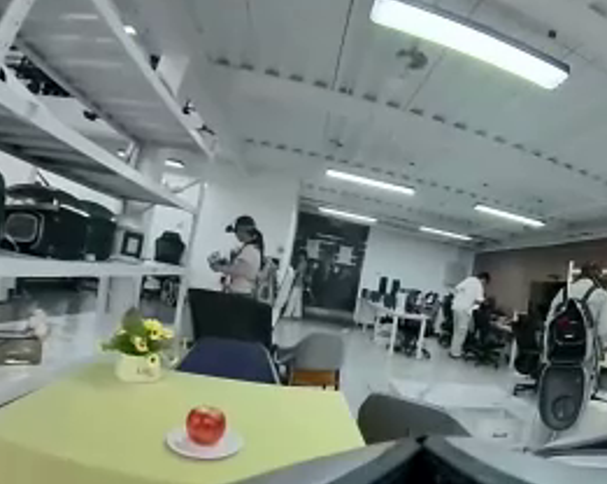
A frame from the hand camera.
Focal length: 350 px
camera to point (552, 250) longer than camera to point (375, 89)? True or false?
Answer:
true
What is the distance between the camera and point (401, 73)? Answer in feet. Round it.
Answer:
The camera is 8 feet from point (401, 73).
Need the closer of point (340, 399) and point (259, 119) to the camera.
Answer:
Point (340, 399) is closest.
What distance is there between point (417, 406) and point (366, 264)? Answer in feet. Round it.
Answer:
It's about 15 feet.
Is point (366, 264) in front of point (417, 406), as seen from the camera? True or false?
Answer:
false
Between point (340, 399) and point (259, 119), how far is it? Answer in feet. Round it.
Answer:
Straight line: 14 feet.
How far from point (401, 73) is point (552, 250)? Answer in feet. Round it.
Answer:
12 feet or so.
